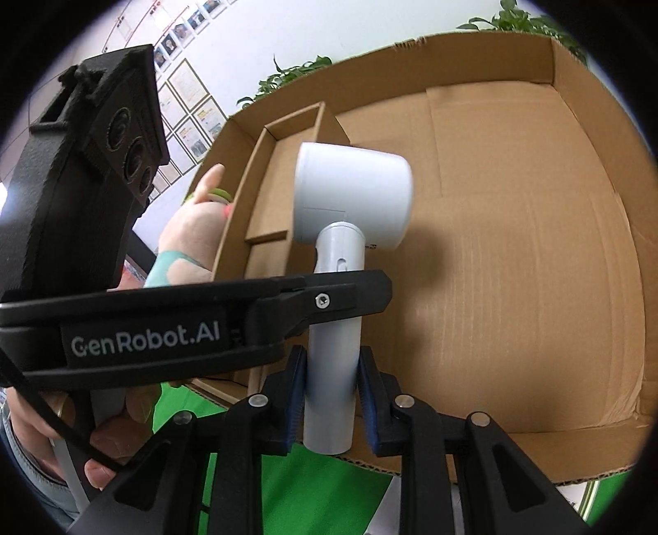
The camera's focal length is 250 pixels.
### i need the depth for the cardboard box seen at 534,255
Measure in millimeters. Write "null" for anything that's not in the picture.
126 mm

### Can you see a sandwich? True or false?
False

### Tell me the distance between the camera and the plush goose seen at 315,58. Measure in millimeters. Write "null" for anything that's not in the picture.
null

